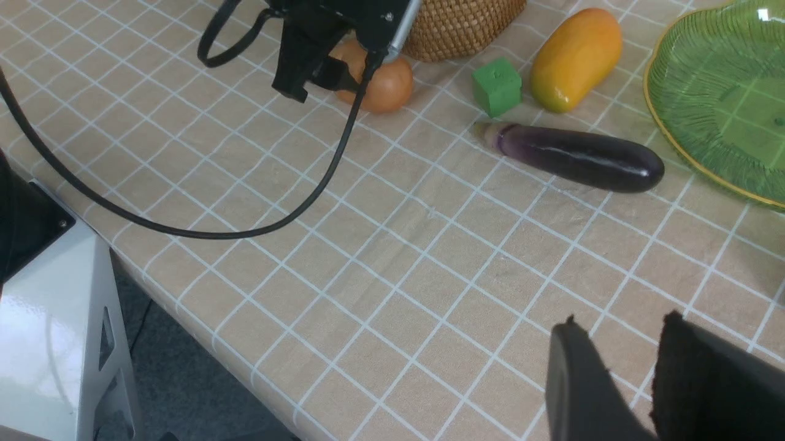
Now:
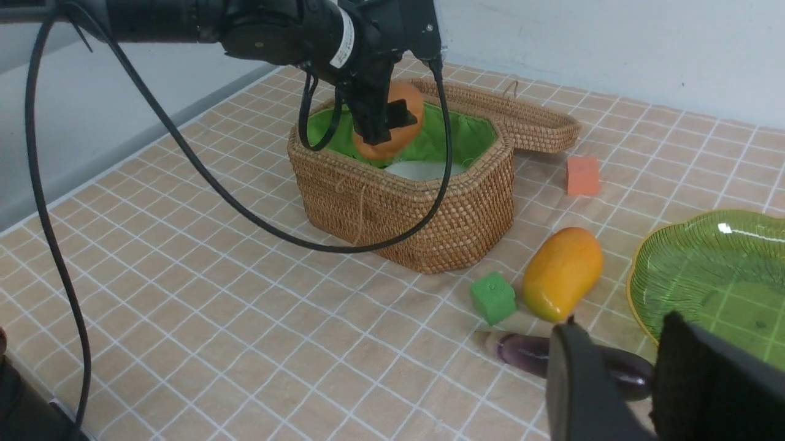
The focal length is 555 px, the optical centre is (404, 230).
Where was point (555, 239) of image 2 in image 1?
[572, 21]
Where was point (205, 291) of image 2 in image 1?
[183, 72]
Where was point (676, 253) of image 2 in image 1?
[703, 43]
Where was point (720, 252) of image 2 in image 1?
[751, 44]
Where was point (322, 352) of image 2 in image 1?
[312, 140]
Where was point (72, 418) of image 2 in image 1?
[54, 197]
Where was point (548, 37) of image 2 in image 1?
out of view
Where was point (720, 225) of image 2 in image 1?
[759, 11]
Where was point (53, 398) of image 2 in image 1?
[31, 178]
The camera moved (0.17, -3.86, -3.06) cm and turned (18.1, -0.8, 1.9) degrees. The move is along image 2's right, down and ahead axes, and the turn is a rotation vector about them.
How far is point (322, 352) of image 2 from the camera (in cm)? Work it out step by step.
Same point in image 1: (312, 140)
Lens distortion: small
Without the rotation = (312, 140) rotated by (-18.1, 0.8, -1.9) degrees = (320, 320)
Parallax in y = 320 − 352 = -32 px
Pixels from centre = 320 − 230 = 90 px
Depth = (focal length × move down − pixels from centre × move ahead) ÷ parallax = (555 × (-3.86) − 90 × (-3.06)) ÷ (-32) = (-2142.3 − (-275.4)) ÷ (-32) = -1866.9 ÷ (-32) = 58.3 cm
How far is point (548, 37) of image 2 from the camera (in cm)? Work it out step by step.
Same point in image 1: out of view, so can't triangulate
Depth ≈ 88.8 cm
